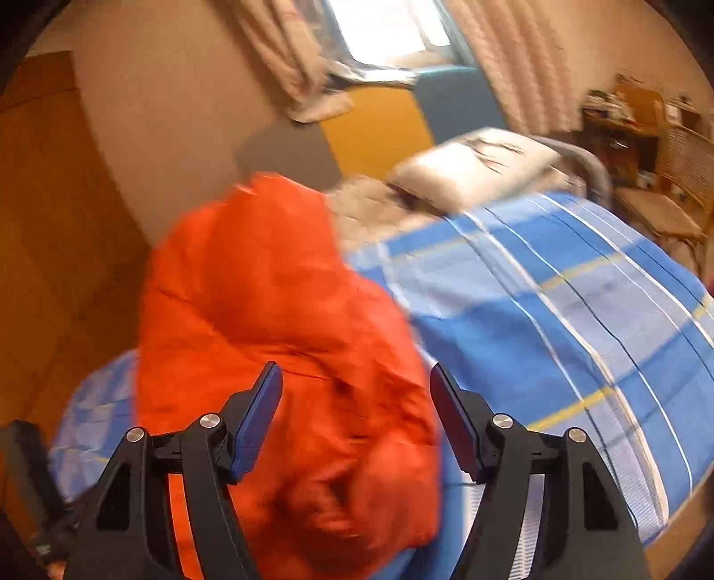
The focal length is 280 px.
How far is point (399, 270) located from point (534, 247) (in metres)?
0.214

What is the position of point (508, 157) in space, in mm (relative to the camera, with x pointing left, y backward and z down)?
(-444, -640, -407)

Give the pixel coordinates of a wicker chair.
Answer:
[669,178]

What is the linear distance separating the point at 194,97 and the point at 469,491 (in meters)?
1.688

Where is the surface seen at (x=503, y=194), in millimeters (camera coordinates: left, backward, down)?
(-394, -629, -276)

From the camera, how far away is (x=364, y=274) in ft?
1.450

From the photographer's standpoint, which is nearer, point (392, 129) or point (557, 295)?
point (557, 295)

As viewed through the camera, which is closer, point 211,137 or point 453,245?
point 453,245

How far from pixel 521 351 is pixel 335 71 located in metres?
1.173

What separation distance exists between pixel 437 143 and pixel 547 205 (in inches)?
26.44

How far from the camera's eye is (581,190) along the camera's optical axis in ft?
1.729

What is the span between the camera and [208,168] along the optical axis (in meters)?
1.202

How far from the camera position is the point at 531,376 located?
209 mm

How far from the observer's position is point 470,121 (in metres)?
0.876

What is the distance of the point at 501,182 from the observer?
623mm

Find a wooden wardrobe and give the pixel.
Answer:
(49, 231)

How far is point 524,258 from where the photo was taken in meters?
0.329

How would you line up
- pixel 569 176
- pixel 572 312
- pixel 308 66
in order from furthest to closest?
pixel 308 66
pixel 569 176
pixel 572 312

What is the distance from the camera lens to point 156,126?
98.7cm

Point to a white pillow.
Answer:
(473, 165)
